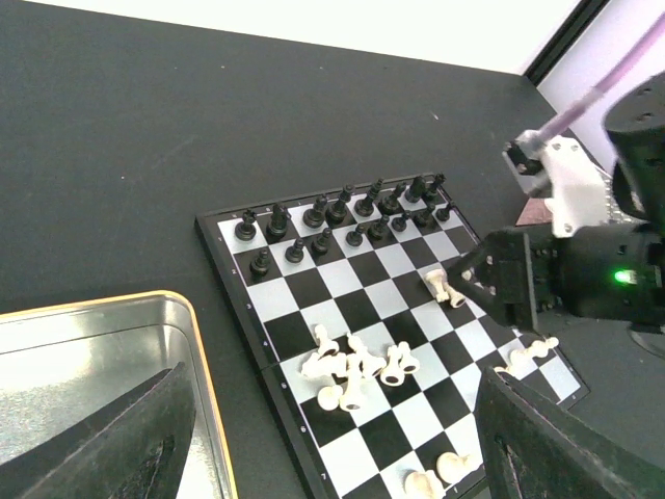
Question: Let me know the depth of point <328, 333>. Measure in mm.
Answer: 317

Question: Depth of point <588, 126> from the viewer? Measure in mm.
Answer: 744

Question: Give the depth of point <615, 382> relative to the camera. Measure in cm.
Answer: 41.3

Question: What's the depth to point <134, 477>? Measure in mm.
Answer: 73

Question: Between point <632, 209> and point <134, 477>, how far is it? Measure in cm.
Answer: 23.9

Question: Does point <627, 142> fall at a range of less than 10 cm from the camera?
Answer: no

